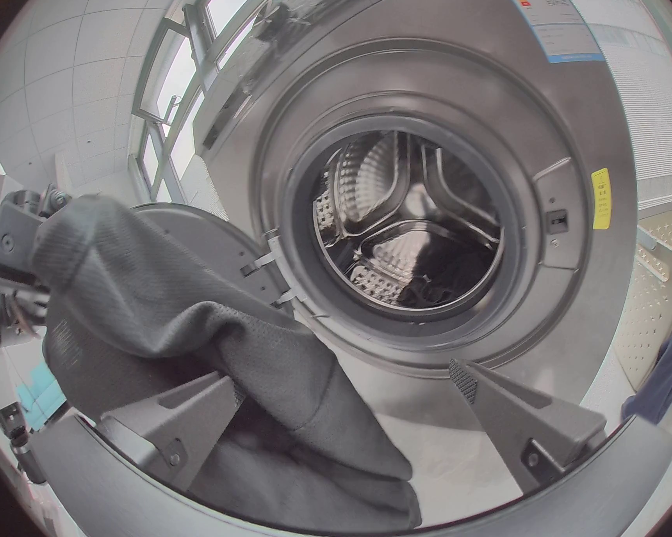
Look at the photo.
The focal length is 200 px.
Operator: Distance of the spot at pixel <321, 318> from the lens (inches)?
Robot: That's 15.1 in.
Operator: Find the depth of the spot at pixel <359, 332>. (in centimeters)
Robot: Looks like 33.8 cm.
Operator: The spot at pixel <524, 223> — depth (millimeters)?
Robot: Somewhere near 137 mm.
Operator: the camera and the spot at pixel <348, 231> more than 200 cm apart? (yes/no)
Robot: No.
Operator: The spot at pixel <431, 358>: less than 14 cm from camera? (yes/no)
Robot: No.
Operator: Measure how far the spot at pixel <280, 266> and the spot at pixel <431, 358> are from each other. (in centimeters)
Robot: My estimate is 29.8 cm.
